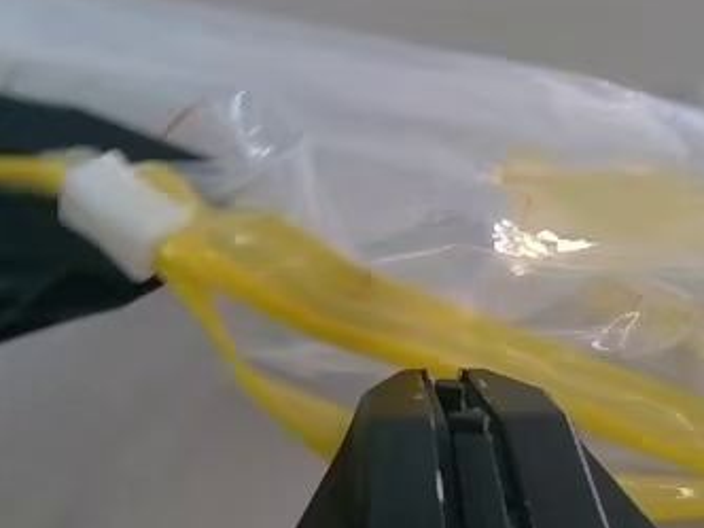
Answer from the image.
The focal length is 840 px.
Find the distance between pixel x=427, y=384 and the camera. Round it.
around 0.08 m
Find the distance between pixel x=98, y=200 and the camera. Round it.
around 0.10 m
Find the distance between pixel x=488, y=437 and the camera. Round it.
around 0.07 m
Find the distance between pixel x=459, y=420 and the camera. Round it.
around 0.08 m
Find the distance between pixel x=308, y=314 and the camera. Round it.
around 0.10 m
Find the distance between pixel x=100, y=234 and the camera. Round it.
around 0.10 m
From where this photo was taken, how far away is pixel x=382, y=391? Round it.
around 0.08 m
